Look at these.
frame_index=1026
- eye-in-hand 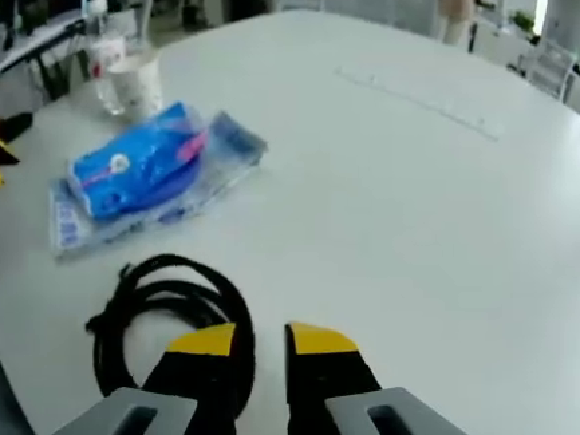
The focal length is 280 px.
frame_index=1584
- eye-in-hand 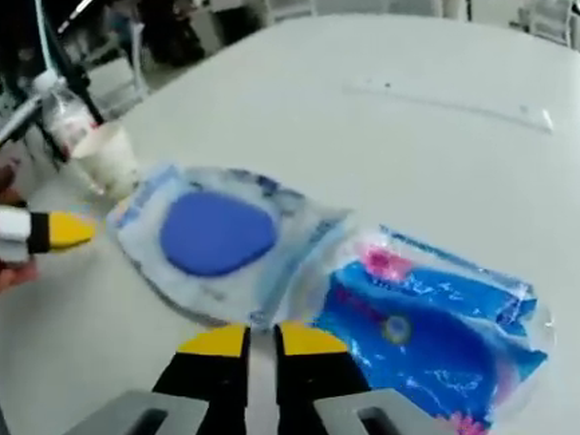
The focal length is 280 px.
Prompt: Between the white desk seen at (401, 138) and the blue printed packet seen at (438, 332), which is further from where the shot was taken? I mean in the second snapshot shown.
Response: white desk

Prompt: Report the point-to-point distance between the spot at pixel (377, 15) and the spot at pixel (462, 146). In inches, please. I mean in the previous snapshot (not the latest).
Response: 33.0

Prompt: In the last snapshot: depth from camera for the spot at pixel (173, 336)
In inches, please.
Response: 6.6

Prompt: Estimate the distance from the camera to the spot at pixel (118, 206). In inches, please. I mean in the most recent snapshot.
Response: 9.7

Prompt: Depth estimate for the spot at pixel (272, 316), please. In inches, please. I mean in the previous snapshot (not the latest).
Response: 6.9

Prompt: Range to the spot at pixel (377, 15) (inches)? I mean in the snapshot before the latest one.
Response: 32.5

